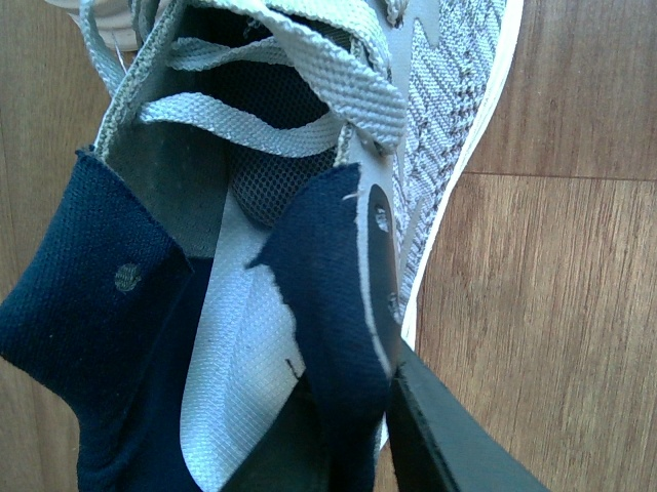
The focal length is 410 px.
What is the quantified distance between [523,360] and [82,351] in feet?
0.489

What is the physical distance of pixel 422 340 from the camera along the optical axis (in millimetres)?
167

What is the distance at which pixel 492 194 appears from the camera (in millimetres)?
151

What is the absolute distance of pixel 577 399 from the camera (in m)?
0.155

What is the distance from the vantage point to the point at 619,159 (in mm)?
138

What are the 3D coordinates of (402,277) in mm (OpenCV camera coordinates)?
(20, 7, 111)

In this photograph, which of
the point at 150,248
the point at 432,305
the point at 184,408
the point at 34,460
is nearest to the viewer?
the point at 150,248

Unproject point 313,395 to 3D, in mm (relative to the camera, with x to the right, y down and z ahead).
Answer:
(-2, 24, 67)

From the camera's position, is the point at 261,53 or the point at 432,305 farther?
the point at 432,305

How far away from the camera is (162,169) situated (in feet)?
0.315

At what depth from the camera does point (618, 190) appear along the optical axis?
0.458 ft

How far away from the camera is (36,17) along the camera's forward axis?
0.622 feet

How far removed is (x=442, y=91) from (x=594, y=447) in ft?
0.486

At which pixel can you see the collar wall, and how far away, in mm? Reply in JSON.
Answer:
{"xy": [343, 256], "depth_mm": 64}

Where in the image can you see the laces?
[278, 133]

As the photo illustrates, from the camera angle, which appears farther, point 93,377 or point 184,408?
point 184,408

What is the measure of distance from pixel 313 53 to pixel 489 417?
15.6 cm

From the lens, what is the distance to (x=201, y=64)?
0.085 meters
